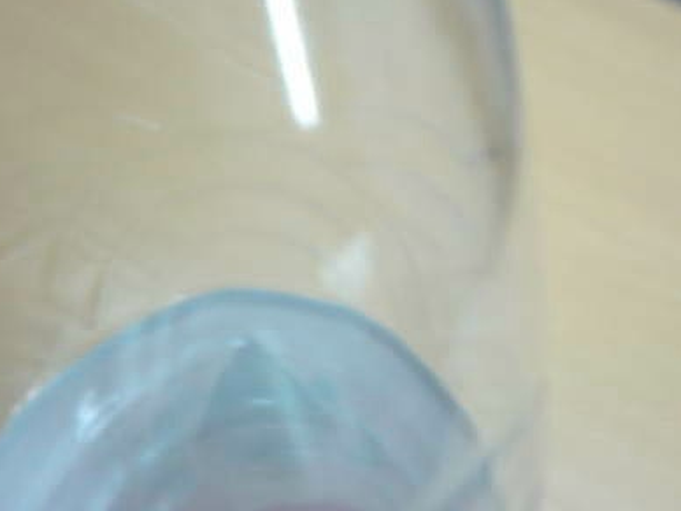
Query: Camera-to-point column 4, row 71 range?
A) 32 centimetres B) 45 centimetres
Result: A
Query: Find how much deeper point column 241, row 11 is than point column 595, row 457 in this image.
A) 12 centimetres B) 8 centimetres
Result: A
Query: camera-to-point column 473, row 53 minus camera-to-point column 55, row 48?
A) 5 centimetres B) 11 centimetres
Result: A
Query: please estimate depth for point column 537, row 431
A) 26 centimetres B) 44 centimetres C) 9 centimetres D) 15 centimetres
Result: A
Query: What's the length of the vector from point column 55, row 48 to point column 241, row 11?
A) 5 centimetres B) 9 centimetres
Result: B
